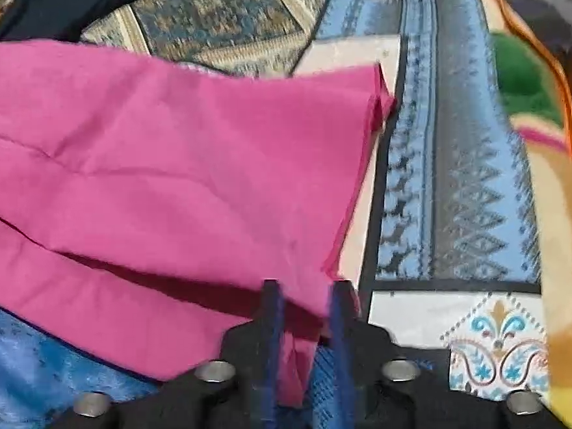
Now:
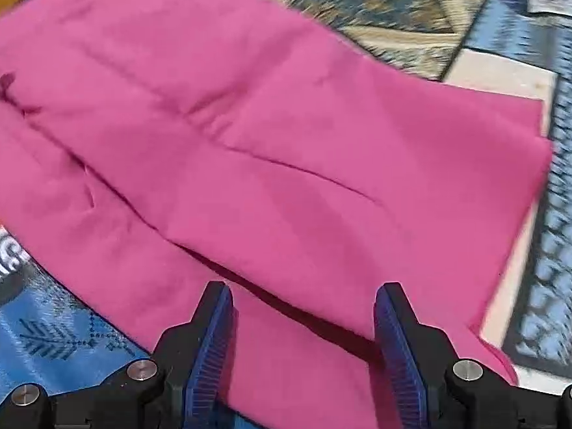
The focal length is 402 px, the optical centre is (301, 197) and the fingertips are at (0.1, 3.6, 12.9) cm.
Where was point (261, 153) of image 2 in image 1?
[117, 171]
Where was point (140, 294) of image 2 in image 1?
[29, 288]
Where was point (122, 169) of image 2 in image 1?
[11, 207]
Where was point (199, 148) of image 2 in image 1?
[67, 179]
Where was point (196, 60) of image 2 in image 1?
[59, 114]
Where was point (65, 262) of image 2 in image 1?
out of view
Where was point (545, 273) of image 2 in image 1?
[391, 205]
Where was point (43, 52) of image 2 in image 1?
out of view
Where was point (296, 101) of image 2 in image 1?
[144, 125]
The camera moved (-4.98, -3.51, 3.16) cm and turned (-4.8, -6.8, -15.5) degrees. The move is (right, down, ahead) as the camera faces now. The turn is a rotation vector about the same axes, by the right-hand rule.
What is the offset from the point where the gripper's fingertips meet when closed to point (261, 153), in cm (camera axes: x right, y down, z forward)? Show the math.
Same point in image 1: (117, 171)
Lens distortion: too large to triangulate
Depth ~ 16.2 cm
Right of the camera = (x - centre x) * depth / focal length = (261 - 301) * 16.2 / 402 = -1.6 cm
Down from the camera = (y - centre y) * depth / focal length = (153 - 197) * 16.2 / 402 = -1.8 cm
From the fingertips = (right, down, depth) - fingertips = (-1.6, -1.8, 16.2) - (0.1, 3.6, 12.9) = (-1.7, -5.4, 3.3) cm
Is that point where the fingertips would close? no
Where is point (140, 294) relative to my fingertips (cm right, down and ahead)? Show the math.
Same point in image 1: (29, 288)
Lens distortion: significant, but it mostly cancels in the depth
Without the rotation = (29, 288) rotated by (4.8, 6.8, 15.5) degrees = (86, 185)
Parallax in y = 185 - 294 = -109 px
Pixels from centre = 185 - 197 = -12 px
Depth = (focal length * move down - pixels from centre * move ahead) / parallax = (402 * (-3.51) - (-12) * 3.16) / (-109) = (-1411.02 - (-37.92)) / (-109) = -1373.1 / (-109) = 12.6 cm
Right of the camera ~ -5.4 cm
Down from the camera ~ 3.3 cm
From the fingertips = (right, down, depth) - fingertips = (-5.4, 3.3, 12.6) - (0.1, 3.6, 12.9) = (-5.5, -0.3, -0.3) cm
Is that point where the fingertips would close? no
